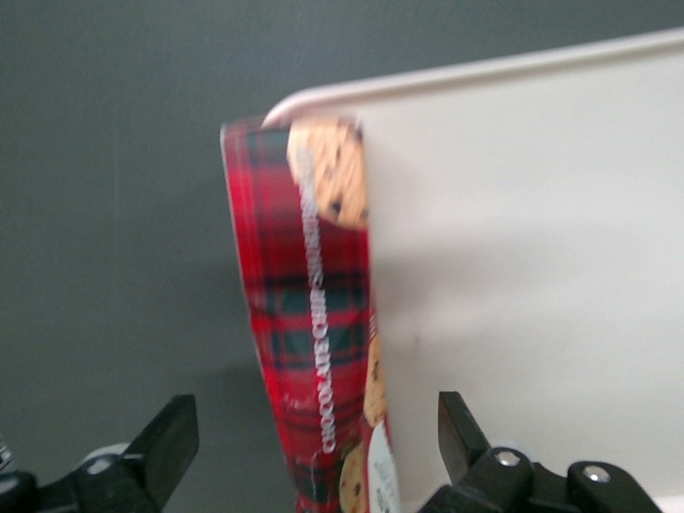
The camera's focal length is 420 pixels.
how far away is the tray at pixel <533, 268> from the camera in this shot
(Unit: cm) 20.8 cm
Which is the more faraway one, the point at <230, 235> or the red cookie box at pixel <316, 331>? The point at <230, 235>
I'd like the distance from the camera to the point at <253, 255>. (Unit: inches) 5.6 in
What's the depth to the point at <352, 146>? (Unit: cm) 13.7 cm
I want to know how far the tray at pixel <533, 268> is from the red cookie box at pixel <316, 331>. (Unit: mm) 124 mm
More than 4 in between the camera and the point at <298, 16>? Yes
